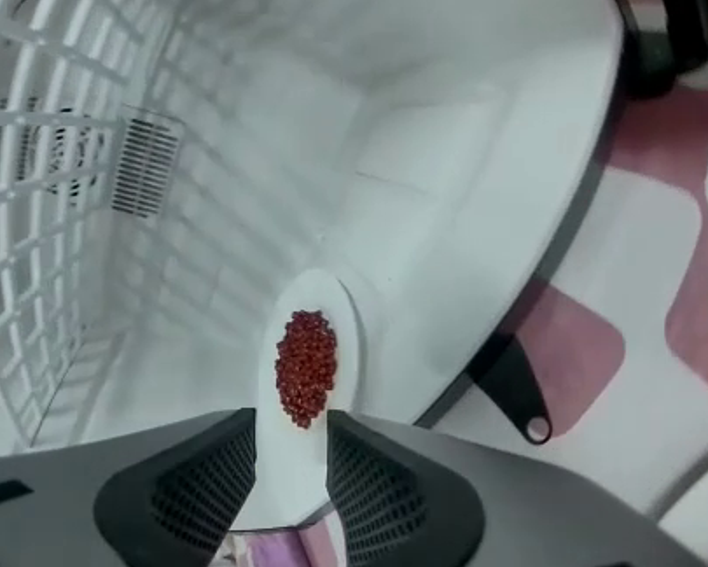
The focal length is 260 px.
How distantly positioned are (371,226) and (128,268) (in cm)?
24.3

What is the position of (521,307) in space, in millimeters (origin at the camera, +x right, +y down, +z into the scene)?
(75, 10, 114)

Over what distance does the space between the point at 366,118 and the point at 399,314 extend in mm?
183

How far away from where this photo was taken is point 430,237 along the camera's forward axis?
14.2cm

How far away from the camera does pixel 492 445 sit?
135mm

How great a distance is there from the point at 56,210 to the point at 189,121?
157 millimetres

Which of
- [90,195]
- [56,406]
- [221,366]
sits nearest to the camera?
[56,406]

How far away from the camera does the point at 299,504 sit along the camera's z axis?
0.16 metres

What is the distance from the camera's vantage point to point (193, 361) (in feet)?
0.81

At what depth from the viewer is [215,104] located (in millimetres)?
182

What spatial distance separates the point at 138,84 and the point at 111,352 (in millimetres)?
257

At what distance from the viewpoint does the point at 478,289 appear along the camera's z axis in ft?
0.38

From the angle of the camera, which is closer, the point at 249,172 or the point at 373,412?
the point at 373,412

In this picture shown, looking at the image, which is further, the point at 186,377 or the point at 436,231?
the point at 186,377

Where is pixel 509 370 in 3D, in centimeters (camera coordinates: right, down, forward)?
(7.9, 4.2, 12.6)

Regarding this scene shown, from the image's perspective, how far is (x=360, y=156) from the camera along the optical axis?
0.715ft

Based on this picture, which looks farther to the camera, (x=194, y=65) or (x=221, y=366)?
(x=221, y=366)

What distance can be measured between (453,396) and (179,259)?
0.26 meters

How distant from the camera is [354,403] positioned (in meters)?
0.15

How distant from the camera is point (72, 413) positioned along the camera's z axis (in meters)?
0.12

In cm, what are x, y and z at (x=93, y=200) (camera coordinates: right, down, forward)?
(-22.1, -7.6, 15.5)

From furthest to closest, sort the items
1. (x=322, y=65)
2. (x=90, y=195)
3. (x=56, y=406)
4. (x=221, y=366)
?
(x=221, y=366), (x=322, y=65), (x=90, y=195), (x=56, y=406)

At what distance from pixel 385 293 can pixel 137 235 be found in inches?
9.29
